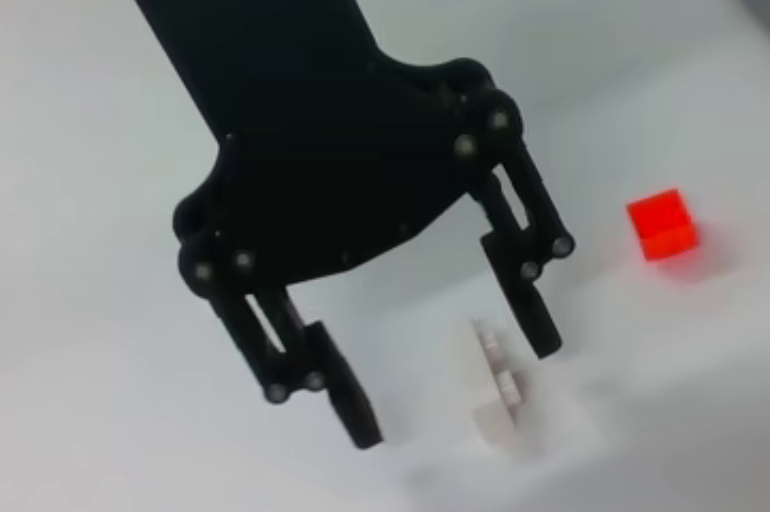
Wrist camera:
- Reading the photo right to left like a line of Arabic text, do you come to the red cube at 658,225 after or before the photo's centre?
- before
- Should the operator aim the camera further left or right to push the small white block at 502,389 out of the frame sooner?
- left
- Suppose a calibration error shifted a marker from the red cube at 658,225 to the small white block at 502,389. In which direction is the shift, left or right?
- left
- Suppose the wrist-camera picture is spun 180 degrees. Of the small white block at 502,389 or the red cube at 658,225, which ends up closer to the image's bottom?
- the red cube
